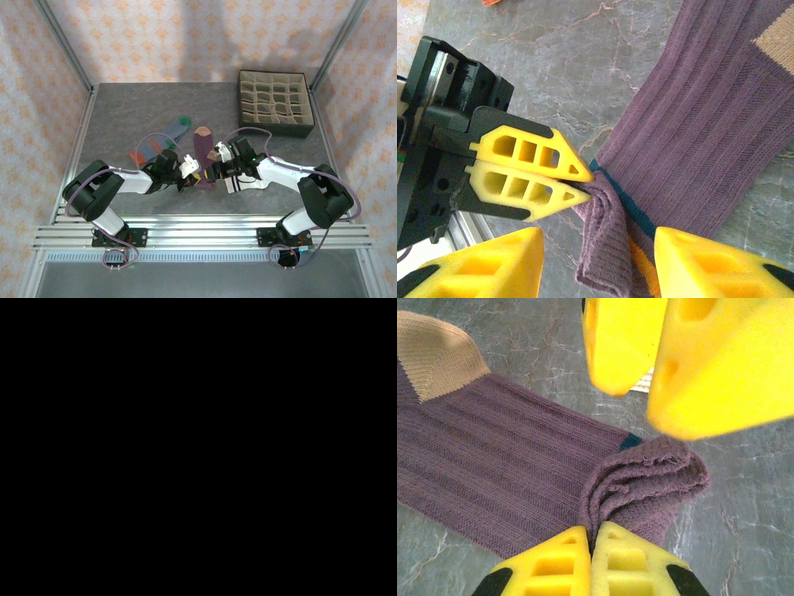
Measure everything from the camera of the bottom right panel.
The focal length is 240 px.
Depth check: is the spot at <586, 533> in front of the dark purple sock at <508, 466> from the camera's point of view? yes
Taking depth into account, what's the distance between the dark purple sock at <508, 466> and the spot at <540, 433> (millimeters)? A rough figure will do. about 25 mm
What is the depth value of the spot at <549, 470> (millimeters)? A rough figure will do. about 125 mm
